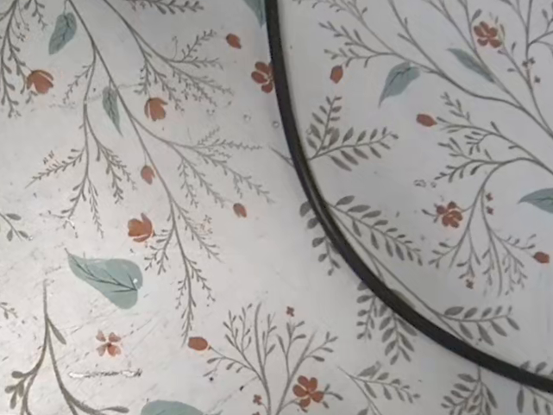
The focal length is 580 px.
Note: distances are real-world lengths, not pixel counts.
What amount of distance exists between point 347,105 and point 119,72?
0.11 meters

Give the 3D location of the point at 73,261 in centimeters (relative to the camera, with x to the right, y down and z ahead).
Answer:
(-8.4, 2.1, 23.0)

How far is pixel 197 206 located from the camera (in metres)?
0.26

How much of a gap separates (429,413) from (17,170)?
0.20 meters

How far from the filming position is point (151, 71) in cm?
27.7

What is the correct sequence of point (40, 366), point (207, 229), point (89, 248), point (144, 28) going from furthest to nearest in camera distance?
1. point (144, 28)
2. point (207, 229)
3. point (89, 248)
4. point (40, 366)

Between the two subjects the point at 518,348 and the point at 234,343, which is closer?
the point at 234,343

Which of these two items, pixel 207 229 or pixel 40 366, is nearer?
pixel 40 366

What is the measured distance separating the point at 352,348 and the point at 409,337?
29 millimetres

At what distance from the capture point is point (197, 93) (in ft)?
0.93

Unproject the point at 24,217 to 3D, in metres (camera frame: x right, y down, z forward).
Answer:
(-0.105, 0.003, 0.229)

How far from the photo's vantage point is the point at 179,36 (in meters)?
0.29

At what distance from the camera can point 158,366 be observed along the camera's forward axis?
0.23 metres

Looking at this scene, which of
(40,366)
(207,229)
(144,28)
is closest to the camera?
(40,366)

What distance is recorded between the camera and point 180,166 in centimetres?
26.5

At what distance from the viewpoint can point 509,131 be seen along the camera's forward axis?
0.35 meters

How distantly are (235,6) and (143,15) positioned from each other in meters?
0.05

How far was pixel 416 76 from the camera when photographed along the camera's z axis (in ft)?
1.10

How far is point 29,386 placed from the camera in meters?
0.20

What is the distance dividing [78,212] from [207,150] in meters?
0.07

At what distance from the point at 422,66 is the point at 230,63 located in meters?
0.10

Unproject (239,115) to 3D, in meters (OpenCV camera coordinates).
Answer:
(-0.020, -0.040, 0.287)

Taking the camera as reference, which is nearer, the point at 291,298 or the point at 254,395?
the point at 254,395
